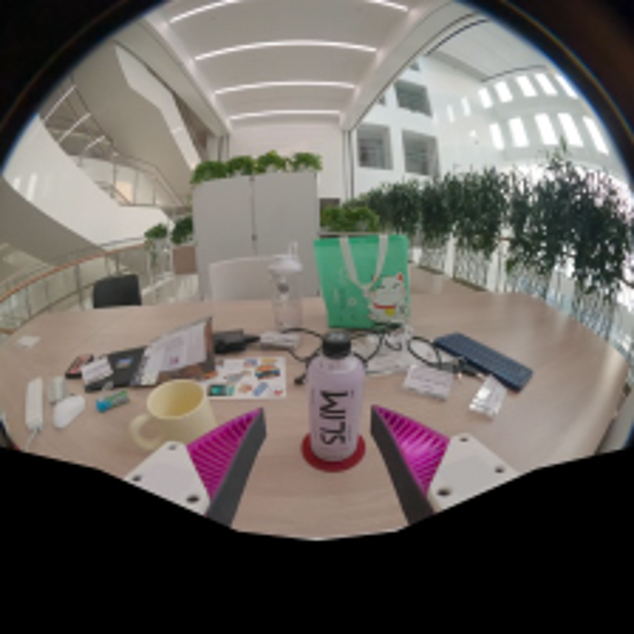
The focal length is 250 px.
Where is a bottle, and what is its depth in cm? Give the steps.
Pixel: (335, 380)
Opposite edges: (309, 396), (360, 396)
Size in pixels = 360 − 309 = 51 px
Actual size ≈ 5.6 cm
Depth = focal length × actual size / size in pixels = 250 × 5.6 / 51 = 27.5 cm
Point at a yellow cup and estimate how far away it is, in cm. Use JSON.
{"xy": [182, 417], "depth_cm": 25.2}
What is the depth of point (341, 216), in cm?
290.0
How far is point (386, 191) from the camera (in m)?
3.939
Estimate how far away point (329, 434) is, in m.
0.270
